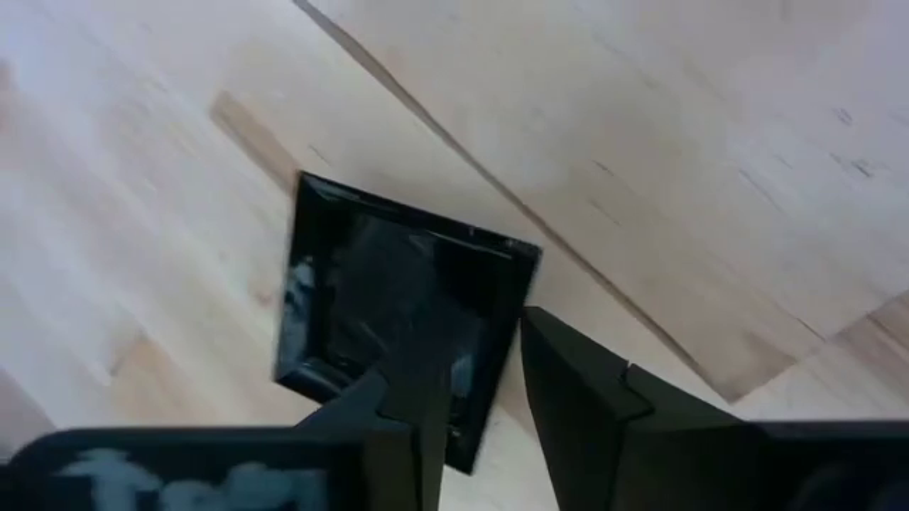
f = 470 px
lateral correction for the square mini plate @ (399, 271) - Left.
the square mini plate distance from viewpoint - 0.11 meters.
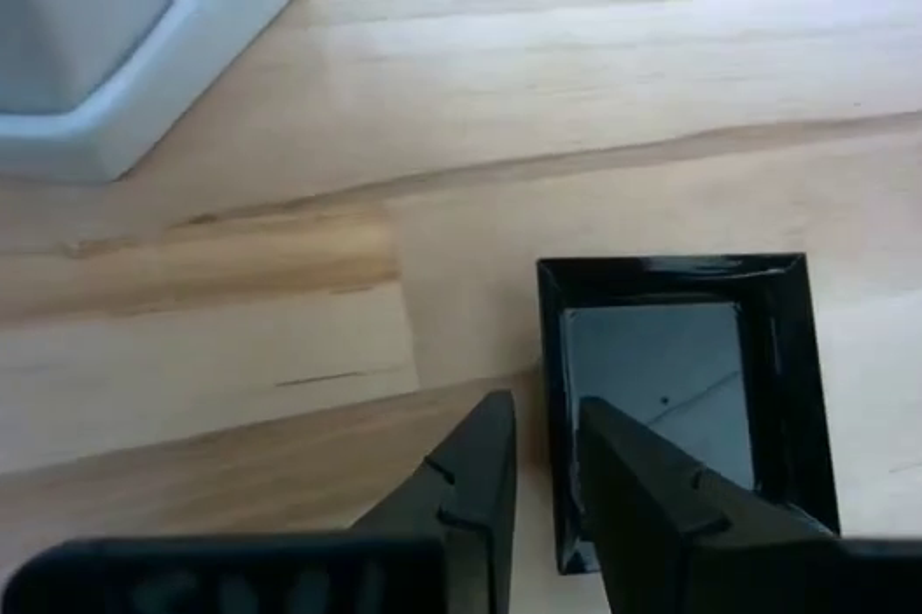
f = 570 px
lateral correction for the small glossy dark square plate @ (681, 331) - Right.
the small glossy dark square plate distance from viewpoint - 0.13 meters.
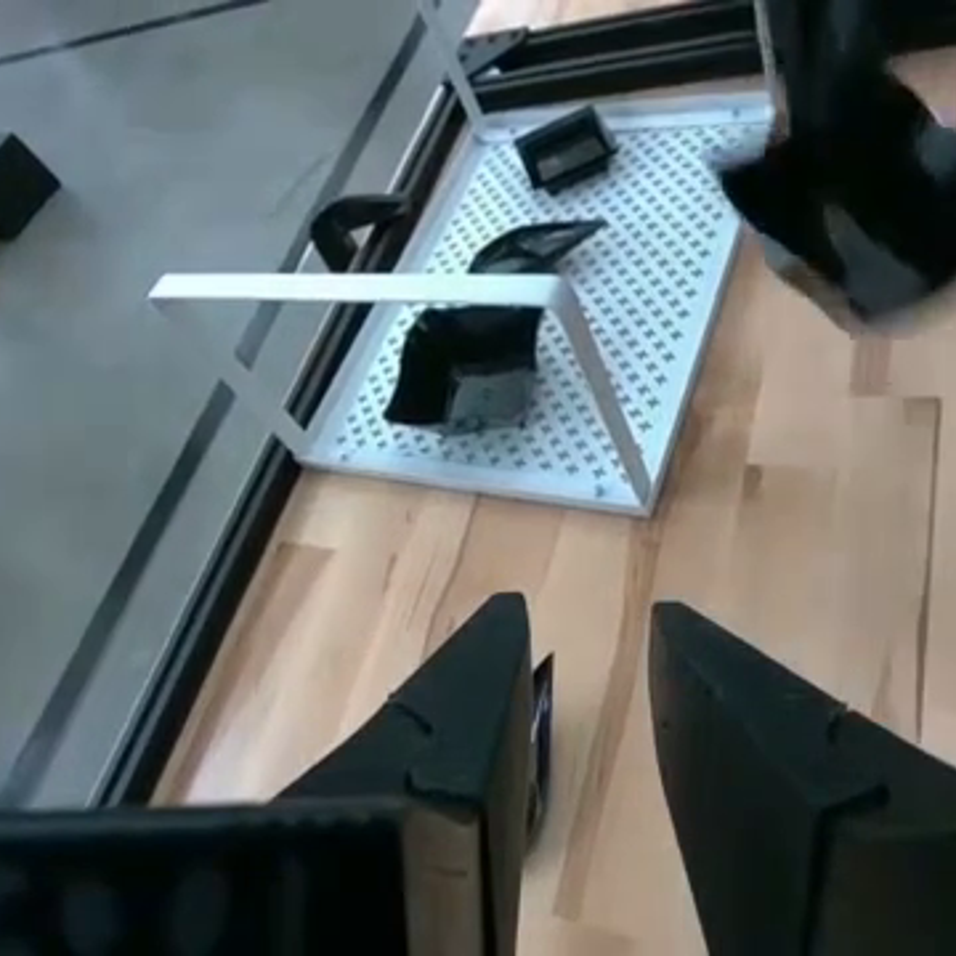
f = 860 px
lateral correction for the white perforated tray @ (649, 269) - Right.
the white perforated tray distance from viewpoint - 0.52 meters.
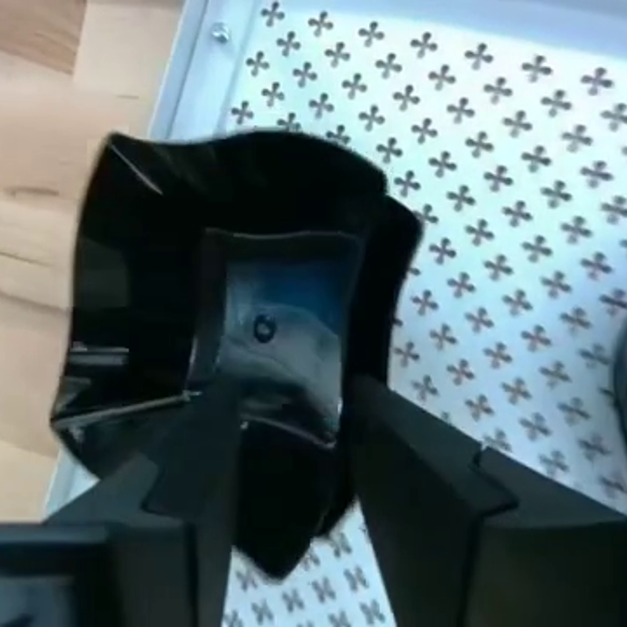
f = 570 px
lateral correction for the white tray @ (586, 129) - Right.
the white tray distance from viewpoint - 0.16 meters.
